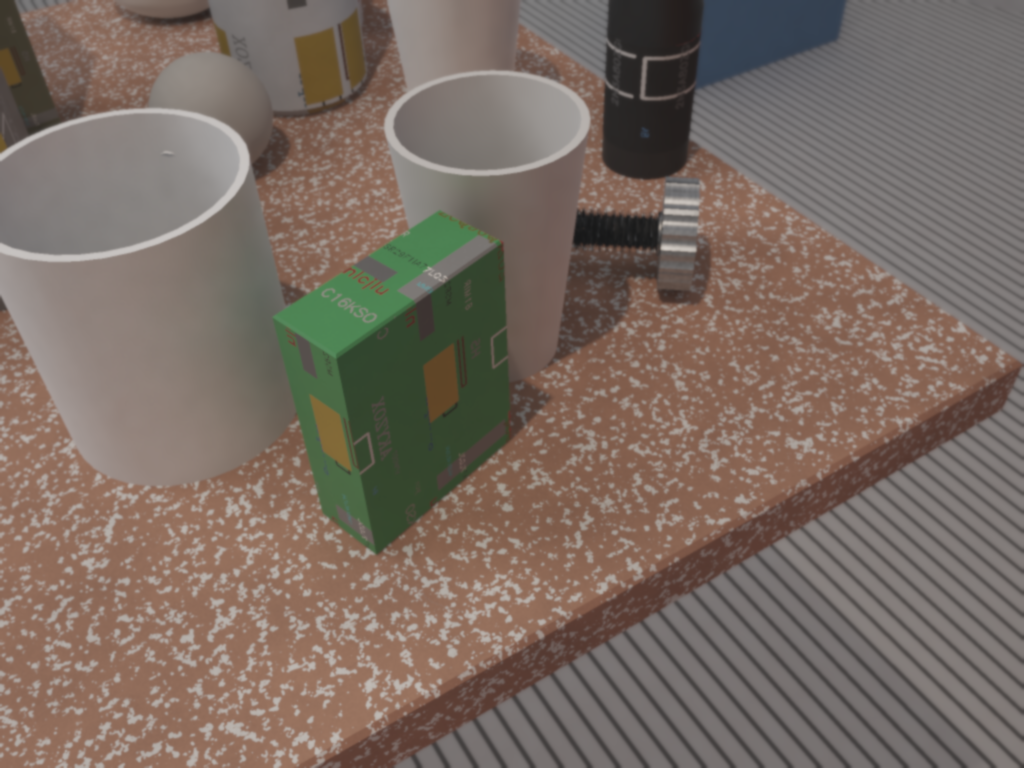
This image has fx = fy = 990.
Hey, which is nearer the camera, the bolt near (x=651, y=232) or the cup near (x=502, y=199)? the cup
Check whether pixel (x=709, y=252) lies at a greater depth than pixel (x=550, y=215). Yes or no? yes
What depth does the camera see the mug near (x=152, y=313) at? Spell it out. thirty-one centimetres
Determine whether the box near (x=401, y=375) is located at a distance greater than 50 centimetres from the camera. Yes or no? no
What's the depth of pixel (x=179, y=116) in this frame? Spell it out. thirty-five centimetres
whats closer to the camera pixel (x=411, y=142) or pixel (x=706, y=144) pixel (x=411, y=142)
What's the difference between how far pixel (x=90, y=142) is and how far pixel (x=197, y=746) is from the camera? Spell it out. six centimetres
